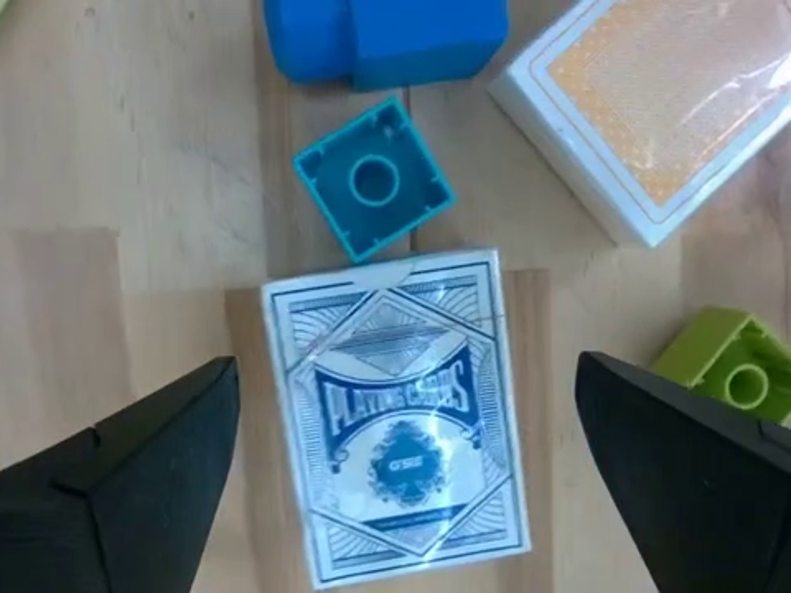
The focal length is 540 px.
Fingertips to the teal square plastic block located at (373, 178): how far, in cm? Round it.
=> 6 cm
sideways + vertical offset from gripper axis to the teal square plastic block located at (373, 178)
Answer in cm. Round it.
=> 1 cm left, then 3 cm up
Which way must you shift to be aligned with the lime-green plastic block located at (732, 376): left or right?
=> right
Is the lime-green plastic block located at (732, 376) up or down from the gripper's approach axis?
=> down
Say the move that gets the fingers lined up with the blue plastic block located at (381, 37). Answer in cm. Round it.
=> 1 cm left, then 7 cm up
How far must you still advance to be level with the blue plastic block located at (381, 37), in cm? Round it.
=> 4 cm
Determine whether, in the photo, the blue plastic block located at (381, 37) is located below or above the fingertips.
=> above
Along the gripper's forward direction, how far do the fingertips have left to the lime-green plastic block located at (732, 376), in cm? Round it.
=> 4 cm
